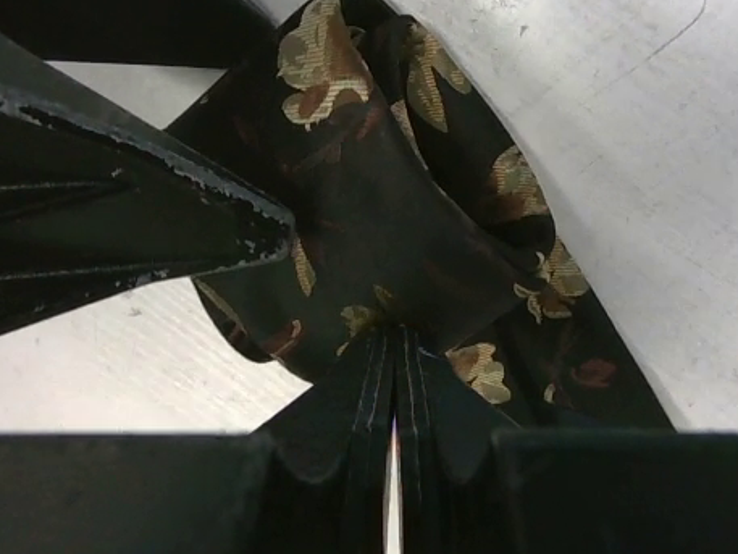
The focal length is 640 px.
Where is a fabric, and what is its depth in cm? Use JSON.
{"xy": [352, 118], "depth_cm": 12.7}
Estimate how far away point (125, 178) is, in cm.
10.4
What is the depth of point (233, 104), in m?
0.142
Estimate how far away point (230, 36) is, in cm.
17.1
